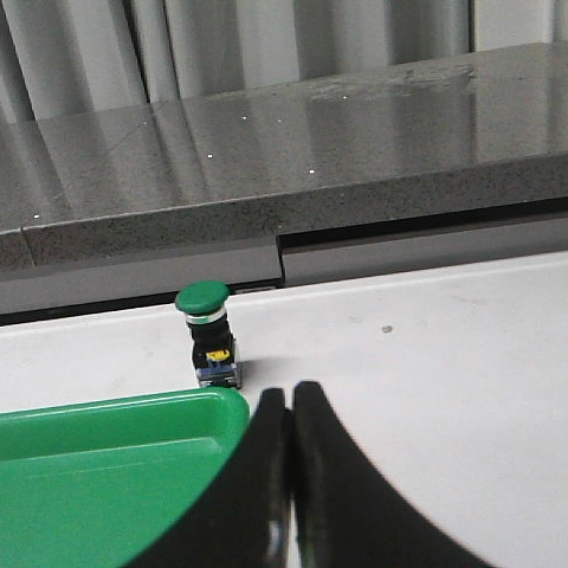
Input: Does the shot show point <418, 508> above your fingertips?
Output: No
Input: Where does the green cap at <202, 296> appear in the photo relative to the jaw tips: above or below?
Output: Above
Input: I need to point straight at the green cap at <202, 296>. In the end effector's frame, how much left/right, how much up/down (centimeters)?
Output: Left 6.2 centimeters / down 8.9 centimeters
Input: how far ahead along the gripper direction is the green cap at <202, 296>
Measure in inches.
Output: 10.8 inches
